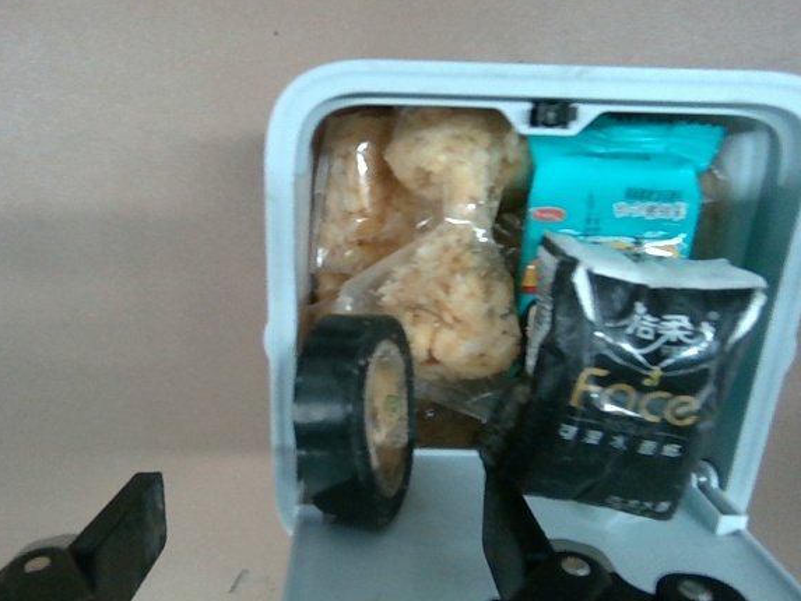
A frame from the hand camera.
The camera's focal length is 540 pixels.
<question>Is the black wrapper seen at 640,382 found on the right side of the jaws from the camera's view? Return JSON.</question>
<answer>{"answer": true}</answer>
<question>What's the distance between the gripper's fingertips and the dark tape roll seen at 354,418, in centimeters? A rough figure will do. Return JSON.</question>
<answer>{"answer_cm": 4}</answer>
